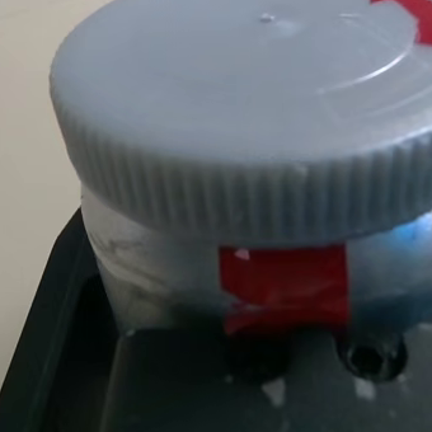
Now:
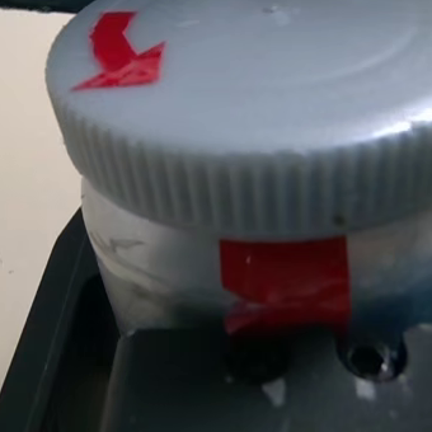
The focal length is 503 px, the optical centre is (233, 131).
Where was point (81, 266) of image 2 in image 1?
on the gripper
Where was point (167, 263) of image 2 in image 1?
on the gripper
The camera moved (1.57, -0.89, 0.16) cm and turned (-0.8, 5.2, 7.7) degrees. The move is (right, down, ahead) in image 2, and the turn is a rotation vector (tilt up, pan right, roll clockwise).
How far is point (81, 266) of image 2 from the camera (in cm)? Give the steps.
Match in image 1: it moves with the camera, so can't triangulate
Depth ≈ 8.3 cm
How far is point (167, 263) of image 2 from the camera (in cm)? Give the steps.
Match in image 1: it moves with the camera, so can't triangulate
Depth ≈ 6.3 cm
